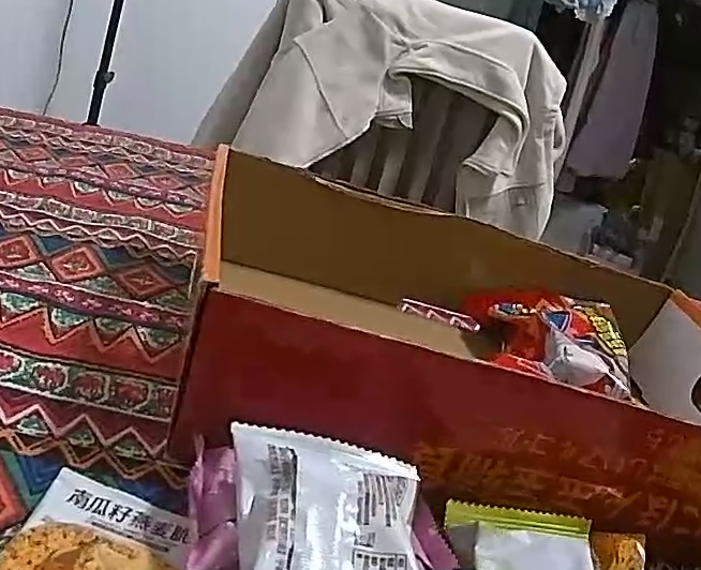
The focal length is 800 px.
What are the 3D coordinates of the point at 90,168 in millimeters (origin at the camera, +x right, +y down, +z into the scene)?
(-193, -91, 579)

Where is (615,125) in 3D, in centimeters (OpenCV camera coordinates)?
(124.3, -74.3, 352.8)

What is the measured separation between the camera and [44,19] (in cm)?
153.3

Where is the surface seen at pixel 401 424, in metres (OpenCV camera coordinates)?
(0.019, 0.050, 0.287)

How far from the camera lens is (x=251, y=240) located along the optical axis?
0.485 metres

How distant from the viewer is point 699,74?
376.0 cm

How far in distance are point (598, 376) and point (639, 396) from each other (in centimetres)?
12.2

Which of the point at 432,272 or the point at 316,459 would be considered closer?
the point at 316,459

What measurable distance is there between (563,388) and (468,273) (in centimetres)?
22.9

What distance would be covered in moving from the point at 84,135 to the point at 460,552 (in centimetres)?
53.8

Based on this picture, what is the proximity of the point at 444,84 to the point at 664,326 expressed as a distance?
848 mm

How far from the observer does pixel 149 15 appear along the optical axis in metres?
1.779

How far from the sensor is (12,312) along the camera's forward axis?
1.112 feet

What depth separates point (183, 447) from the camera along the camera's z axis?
11.05 inches

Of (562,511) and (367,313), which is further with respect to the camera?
(367,313)

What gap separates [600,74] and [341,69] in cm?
243.1

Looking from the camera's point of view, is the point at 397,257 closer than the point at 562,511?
No

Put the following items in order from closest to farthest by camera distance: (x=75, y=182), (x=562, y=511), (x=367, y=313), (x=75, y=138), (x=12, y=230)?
(x=562, y=511), (x=12, y=230), (x=367, y=313), (x=75, y=182), (x=75, y=138)

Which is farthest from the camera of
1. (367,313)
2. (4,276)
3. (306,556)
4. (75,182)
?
(75,182)

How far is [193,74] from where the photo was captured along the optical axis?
1.881 metres

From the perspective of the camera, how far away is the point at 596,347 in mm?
450

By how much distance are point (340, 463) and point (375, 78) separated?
1.096 metres

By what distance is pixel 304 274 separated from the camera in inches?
19.56
